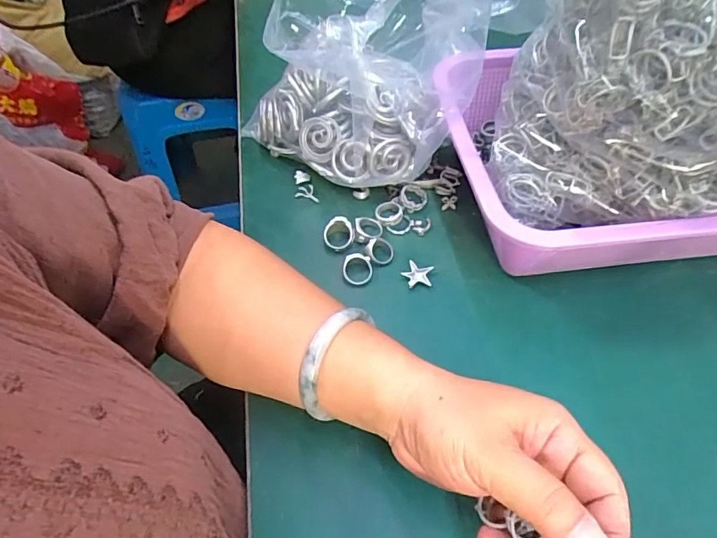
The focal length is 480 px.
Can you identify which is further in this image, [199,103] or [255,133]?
[199,103]

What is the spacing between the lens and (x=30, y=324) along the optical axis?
7.27 inches

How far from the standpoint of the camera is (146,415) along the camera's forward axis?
0.214m

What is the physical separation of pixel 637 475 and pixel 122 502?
28.5cm

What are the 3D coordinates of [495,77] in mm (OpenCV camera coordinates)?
(122, -171, 425)

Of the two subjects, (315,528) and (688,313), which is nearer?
(315,528)

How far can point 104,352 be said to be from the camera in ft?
0.700

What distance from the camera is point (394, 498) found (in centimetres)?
27.8

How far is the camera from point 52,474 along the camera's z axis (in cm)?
16.6

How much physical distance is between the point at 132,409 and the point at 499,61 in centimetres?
38.4

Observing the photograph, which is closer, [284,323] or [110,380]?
[110,380]

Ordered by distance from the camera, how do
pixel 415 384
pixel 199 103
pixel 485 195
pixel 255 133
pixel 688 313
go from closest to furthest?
pixel 415 384 → pixel 485 195 → pixel 688 313 → pixel 255 133 → pixel 199 103

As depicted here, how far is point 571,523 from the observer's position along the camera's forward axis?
18.4 centimetres

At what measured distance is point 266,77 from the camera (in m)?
0.539

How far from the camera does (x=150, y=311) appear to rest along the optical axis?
263mm

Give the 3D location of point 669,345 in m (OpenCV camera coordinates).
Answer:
(0.222, 0.055, 0.339)

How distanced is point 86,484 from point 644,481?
0.300 meters

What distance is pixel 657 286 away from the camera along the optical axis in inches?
14.37

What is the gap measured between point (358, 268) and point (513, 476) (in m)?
0.207

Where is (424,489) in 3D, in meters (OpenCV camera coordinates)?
(0.039, 0.130, 0.280)

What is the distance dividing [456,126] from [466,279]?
0.116 meters

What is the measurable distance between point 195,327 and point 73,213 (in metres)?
0.092

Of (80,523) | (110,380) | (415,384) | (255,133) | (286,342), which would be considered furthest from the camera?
(255,133)
